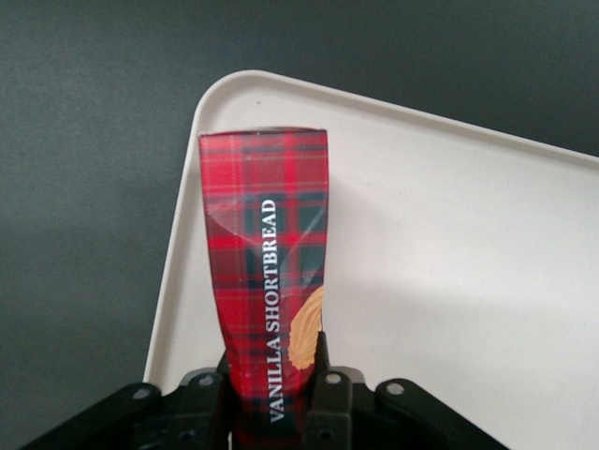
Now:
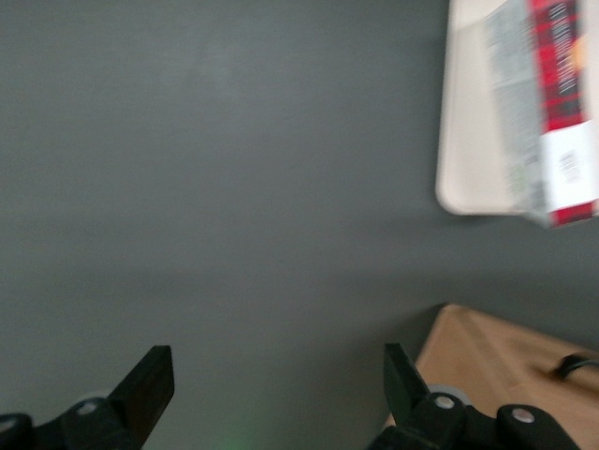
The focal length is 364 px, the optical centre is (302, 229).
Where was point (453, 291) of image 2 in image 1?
out of view
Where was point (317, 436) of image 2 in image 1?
out of view
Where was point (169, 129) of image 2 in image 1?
out of view
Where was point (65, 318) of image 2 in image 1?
out of view
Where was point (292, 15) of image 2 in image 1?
out of view
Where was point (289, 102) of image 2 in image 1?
out of view
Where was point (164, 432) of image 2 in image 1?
out of view
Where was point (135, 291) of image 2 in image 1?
out of view
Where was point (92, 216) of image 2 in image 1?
out of view
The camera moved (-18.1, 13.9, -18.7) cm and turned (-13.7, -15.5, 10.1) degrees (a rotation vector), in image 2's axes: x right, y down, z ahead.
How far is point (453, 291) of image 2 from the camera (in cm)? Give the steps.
Match in image 1: out of view, so can't triangulate
Depth by eye ≈ 47.6 cm
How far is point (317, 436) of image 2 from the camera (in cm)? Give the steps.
Match in image 1: out of view, so can't triangulate
Depth by eye ≈ 56.1 cm
